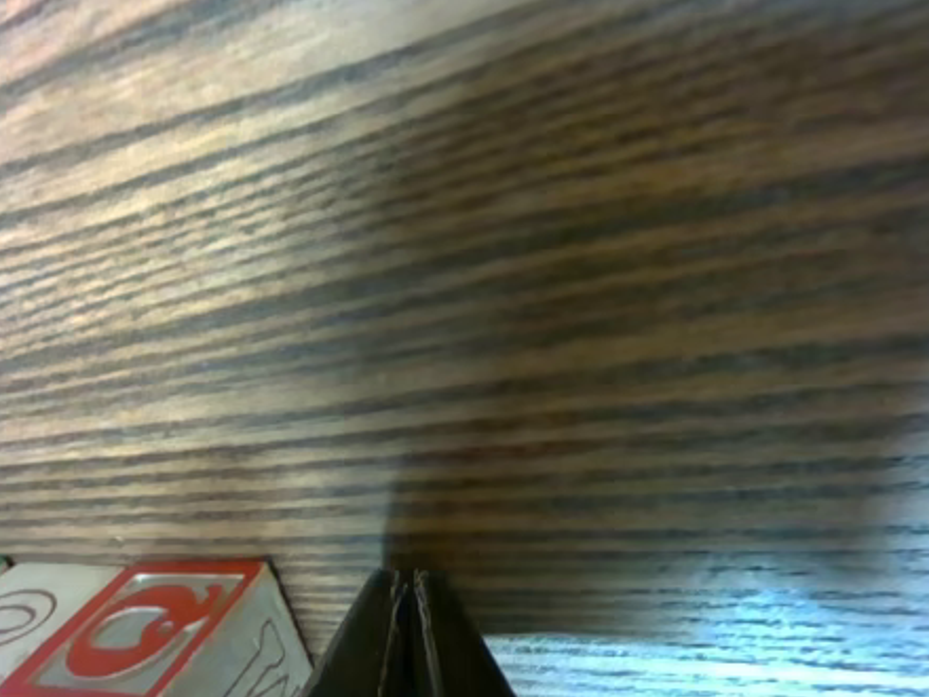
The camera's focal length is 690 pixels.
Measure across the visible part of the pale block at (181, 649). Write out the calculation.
Real size ~ 3.8 cm
Opposite edges: (39, 649), (302, 649)
Apparent size = 302 - 39 = 263 px
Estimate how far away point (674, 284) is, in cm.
7.0
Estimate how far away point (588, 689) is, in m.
0.093
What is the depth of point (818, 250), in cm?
6.4
